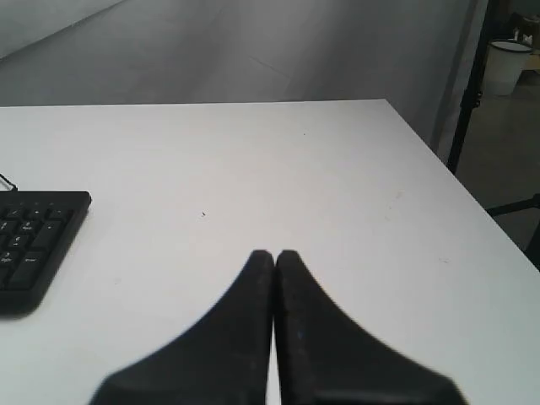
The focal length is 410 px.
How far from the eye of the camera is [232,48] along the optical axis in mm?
869

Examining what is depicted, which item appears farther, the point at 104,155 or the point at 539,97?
the point at 539,97

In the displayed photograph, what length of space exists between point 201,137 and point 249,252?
0.812ft

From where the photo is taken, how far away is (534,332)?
313mm

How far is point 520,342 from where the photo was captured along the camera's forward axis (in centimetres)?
30.4

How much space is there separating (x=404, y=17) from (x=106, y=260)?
0.784m

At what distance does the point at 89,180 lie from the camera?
1.551 feet

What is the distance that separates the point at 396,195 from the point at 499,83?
306.6cm

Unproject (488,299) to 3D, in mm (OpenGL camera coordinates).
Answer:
(176, -92, -339)

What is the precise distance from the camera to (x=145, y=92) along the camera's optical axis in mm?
892

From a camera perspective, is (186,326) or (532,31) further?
(532,31)

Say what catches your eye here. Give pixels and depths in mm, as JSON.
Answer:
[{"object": "white bin", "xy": [510, 63], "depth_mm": 2948}, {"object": "dark stand leg", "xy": [468, 94], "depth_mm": 928}]

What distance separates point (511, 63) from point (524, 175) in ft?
4.169

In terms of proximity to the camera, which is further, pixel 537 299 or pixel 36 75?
pixel 36 75

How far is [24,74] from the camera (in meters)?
0.837

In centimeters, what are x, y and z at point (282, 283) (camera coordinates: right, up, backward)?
(0.3, -2.2, -9.5)

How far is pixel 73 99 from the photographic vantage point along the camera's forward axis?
0.877 m

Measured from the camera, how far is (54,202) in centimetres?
41.1
